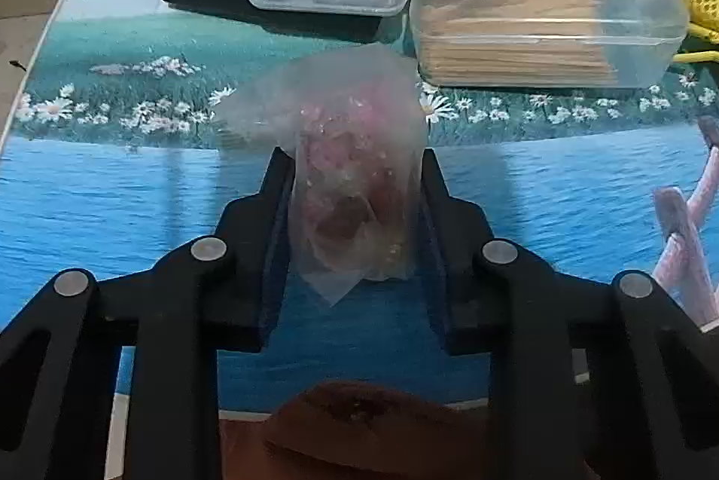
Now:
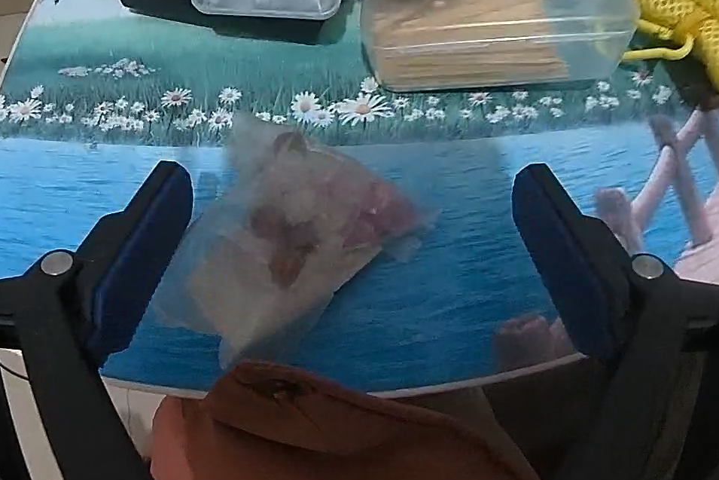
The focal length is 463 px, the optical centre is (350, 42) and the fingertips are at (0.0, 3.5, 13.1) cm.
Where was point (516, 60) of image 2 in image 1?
[569, 62]
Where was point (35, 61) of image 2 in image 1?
[63, 58]
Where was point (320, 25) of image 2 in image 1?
[378, 22]
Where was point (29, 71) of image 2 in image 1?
[58, 69]
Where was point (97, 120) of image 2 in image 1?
[137, 121]
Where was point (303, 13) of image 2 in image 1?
[370, 8]
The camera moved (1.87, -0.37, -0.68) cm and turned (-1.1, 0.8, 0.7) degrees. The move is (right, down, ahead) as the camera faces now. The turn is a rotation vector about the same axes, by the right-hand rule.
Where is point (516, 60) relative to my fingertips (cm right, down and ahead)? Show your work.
In image 1: (569, 62)
Lens distortion: too large to triangulate
Depth by eye ≈ 14.3 cm
Right of the camera ≈ 5.4 cm
Down from the camera ≈ 0.6 cm
Offset = (right, down, depth) - fingertips = (5.4, 0.6, 14.3) - (0.0, 3.5, 13.1) = (5.4, -2.9, 1.2) cm
If I closed now, would that point be between the fingertips? no
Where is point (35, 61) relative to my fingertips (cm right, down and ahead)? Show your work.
In image 1: (63, 58)
Lens distortion: too large to triangulate
Depth by eye ≈ 16.8 cm
Right of the camera ≈ -13.8 cm
Down from the camera ≈ 0.8 cm
Offset = (right, down, depth) - fingertips = (-13.8, 0.8, 16.8) - (0.0, 3.5, 13.1) = (-13.8, -2.7, 3.7) cm
If I closed now, would that point be between the fingertips? no
